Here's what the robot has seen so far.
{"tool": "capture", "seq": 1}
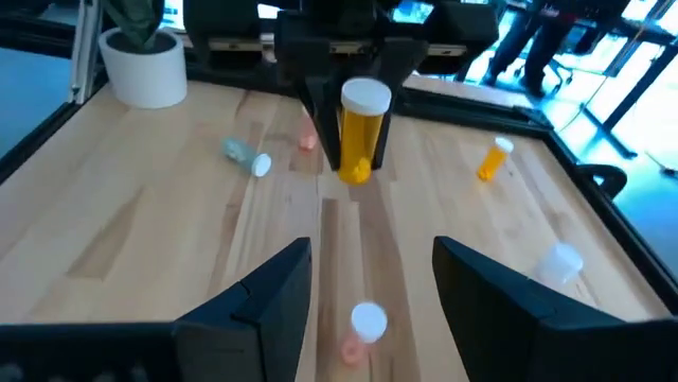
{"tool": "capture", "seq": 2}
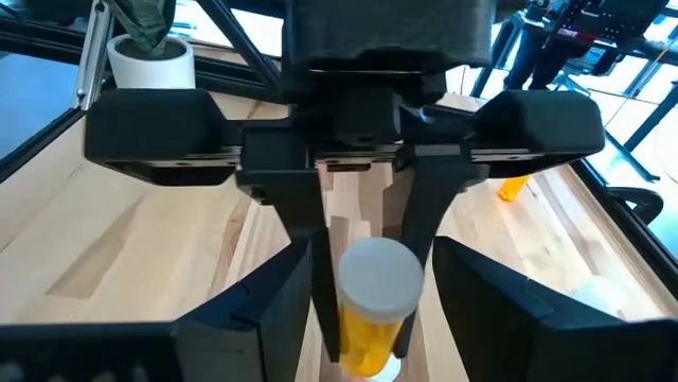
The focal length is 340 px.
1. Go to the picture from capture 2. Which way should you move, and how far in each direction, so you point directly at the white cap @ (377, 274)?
To line the gripper up with the white cap @ (377, 274), it should move 0.1 cm left and 0.7 cm down.
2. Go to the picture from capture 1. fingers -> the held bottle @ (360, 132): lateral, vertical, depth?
I can touch the held bottle @ (360, 132) with my fingertips by moving 0.3 cm left, 2.0 cm up and 9.0 cm forward.
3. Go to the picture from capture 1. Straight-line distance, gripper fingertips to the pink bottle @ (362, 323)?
The distance separating the pink bottle @ (362, 323) from the fingertips is 15.0 cm.
